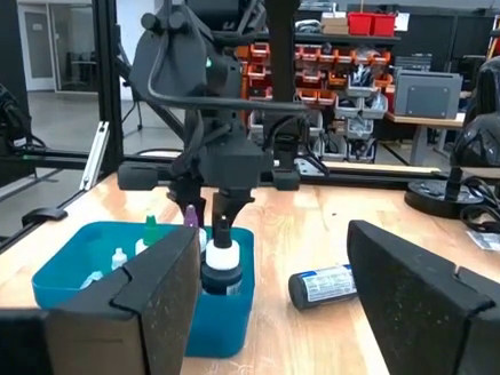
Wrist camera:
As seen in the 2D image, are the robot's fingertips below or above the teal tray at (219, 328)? The robot's fingertips appear above the teal tray at (219, 328) in the 2D image.
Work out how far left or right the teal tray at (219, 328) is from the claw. About 2.8 centimeters to the left.
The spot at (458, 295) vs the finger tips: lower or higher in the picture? In the picture, the spot at (458, 295) appears lower than the finger tips.
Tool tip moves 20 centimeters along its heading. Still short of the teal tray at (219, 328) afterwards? no
